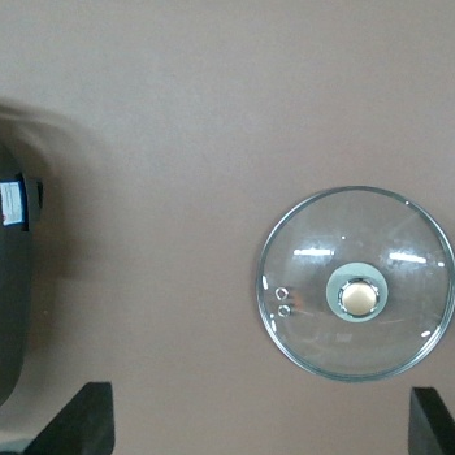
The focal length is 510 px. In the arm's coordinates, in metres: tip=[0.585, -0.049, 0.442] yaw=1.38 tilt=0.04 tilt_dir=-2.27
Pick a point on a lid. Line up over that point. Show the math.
Lid: at (358, 271)
Going straight down, the gripper lands at: (298, 249)
Error right in the picture ~ 0.069 m
Error up in the picture ~ -0.023 m
Picture right, in the arm's axes = (cos(yaw), sin(yaw)) = (cos(1.38), sin(1.38)) = (0.190, 0.982)
Picture up, in the arm's axes = (-sin(yaw), cos(yaw)) = (-0.982, 0.190)
Move = error right * picture right + error up * picture up = 0.069 * (0.190, 0.982) + (-0.023) * (-0.982, 0.190) = (0.036, 0.063) m
New position = tip + move = (0.585, -0.049) + (0.036, 0.063) = (0.621, 0.014) m
Length of the move = sqrt(0.036**2 + 0.063**2) = 0.073 m
Lined up before moving (within 0.02 m)? 0.073 >= 0.02, so no
